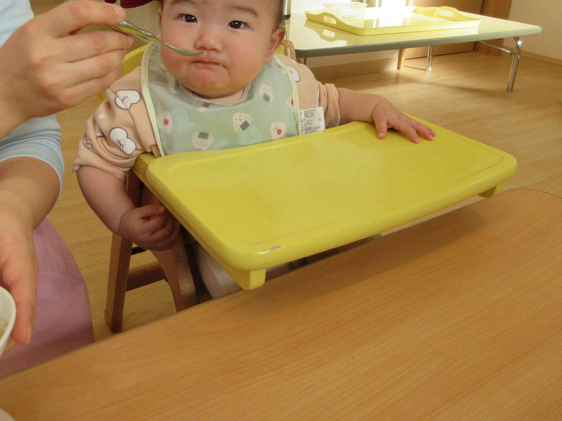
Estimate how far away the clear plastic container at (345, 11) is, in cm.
254.1
